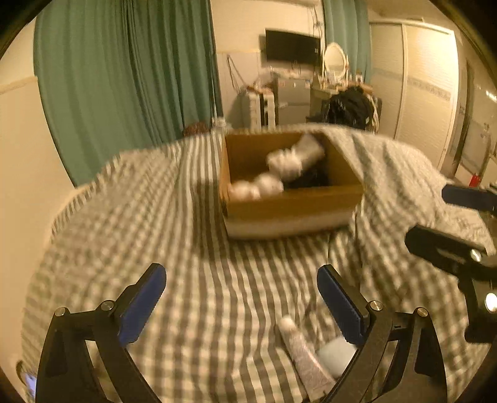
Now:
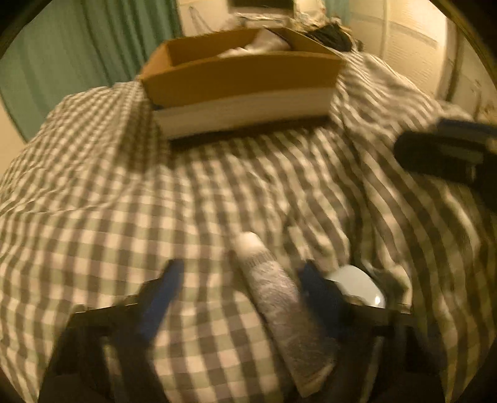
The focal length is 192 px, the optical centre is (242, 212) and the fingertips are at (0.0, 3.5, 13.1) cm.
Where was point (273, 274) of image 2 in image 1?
[300, 341]
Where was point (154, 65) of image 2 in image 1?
[224, 175]
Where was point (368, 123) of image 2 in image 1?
[373, 236]
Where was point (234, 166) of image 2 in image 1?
[279, 269]
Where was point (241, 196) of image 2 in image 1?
[282, 291]
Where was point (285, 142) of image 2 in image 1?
[313, 248]
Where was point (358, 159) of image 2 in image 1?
[361, 265]
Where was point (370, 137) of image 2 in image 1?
[371, 255]
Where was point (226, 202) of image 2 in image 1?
[273, 294]
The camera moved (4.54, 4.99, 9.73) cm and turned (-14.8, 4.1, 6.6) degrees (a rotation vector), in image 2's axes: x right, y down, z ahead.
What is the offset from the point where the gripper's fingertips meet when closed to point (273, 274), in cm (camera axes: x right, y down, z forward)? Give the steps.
Match in image 1: (300, 341)
Lens distortion: too large to triangulate
Estimated depth: about 10.8 cm
Right of the camera: about 1.9 cm
Down from the camera: about 3.7 cm
From the fingertips = (right, down, depth) - fingertips = (1.9, 3.7, 10.8) - (0.0, 3.5, 13.1) = (1.9, 0.2, -2.3) cm
Would the fingertips close on that exact spot? yes
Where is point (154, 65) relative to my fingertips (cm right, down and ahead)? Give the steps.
Match in image 1: (224, 175)
Lens distortion: too large to triangulate
Estimated depth: about 15.5 cm
Right of the camera: about -10.2 cm
Down from the camera: about -17.1 cm
From the fingertips = (right, down, depth) - fingertips = (-10.2, -17.1, 15.5) - (0.0, 3.5, 13.1) = (-10.2, -20.6, 2.4) cm
Would the fingertips close on that exact spot? no
